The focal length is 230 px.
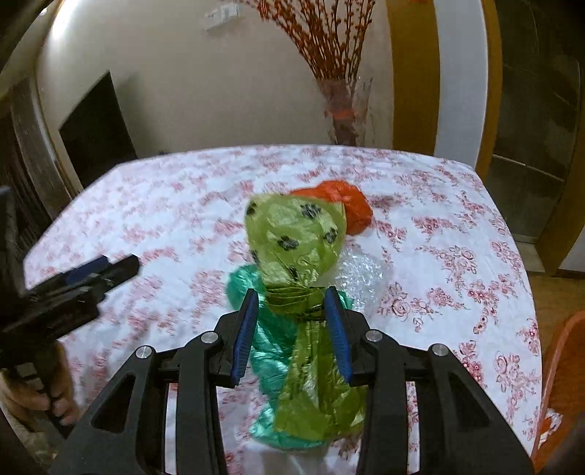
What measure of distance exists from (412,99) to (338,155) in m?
0.46

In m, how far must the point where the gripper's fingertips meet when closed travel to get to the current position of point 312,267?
0.03

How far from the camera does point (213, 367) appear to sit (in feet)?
0.21

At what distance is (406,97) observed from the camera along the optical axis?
0.56 metres

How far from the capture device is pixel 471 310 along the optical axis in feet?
0.48

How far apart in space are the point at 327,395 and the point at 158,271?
8.87 inches

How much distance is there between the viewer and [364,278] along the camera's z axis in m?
0.17

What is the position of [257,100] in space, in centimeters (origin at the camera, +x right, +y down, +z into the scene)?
(-13.2, -52.2, 73.7)

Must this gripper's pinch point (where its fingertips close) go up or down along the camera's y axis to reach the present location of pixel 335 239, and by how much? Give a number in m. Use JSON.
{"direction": "up", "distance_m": 0.035}

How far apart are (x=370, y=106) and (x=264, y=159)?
1.609 ft

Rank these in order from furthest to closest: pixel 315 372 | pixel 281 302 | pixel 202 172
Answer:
pixel 202 172
pixel 281 302
pixel 315 372

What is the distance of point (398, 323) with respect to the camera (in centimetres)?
15.6

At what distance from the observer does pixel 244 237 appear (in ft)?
0.83

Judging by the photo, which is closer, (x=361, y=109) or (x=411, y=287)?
(x=411, y=287)

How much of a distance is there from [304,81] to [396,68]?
31.8 centimetres

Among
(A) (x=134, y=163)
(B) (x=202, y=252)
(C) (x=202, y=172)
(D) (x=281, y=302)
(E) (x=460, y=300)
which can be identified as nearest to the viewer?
(D) (x=281, y=302)

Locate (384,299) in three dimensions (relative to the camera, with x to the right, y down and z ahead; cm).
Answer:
(7.8, 5.2, 17.4)

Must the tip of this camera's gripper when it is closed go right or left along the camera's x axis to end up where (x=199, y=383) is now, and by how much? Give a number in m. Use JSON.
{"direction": "left", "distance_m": 0.030}

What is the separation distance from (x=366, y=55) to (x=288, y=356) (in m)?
0.79

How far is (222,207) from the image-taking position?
1.003 ft

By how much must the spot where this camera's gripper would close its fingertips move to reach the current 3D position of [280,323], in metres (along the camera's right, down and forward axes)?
(-0.009, 0.017, 0.005)

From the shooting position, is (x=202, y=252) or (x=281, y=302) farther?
(x=202, y=252)

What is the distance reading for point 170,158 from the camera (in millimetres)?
540

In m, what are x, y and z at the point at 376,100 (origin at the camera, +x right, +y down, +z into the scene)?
(0.279, -0.458, 0.614)

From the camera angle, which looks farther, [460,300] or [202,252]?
[202,252]

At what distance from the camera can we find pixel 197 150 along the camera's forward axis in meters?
0.97

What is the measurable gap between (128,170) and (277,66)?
619 mm
